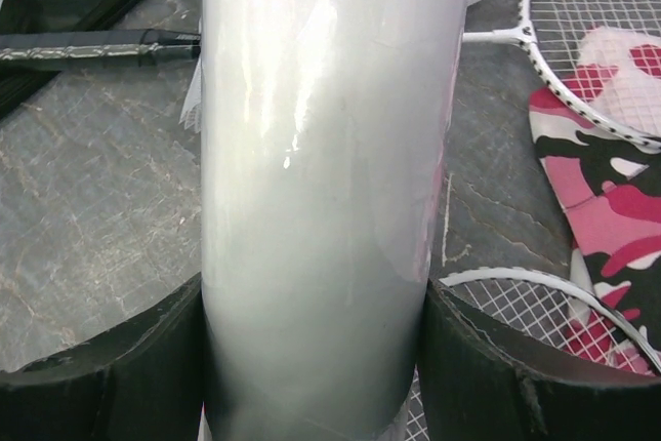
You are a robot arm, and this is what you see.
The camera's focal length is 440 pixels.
Input: If the camera had to dodge the racket shaft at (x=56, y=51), which way should it dodge, left or right?
Output: right
Input: If the camera's near clipping plane were pushed steadily outward, which of the long white tube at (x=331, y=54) or the racket shaft would get clipped first?
Output: the long white tube
Input: Would moving the racket shaft rightward in the camera view bring it horizontally closer to the long white tube?
Output: yes
Input: Would a student be correct in claiming the camera is closer to the long white tube than to the racket shaft?
Output: yes
